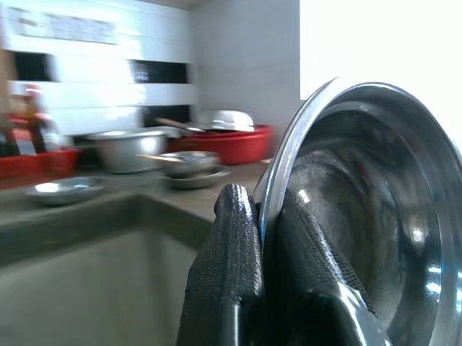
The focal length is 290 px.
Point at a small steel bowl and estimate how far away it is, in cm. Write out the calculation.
Pixel: (195, 162)
Opposite edges: (162, 166), (219, 161)
Size in pixels = √((219 − 162)² + (166 − 161)²) = 57 px
True size ≈ 13.8 cm
Distance from the camera = focal length × true size ÷ size in pixels = 290 × 13.8 ÷ 57 = 70.2 cm
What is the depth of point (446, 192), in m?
0.15
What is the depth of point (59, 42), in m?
1.02
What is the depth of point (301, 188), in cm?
14.2
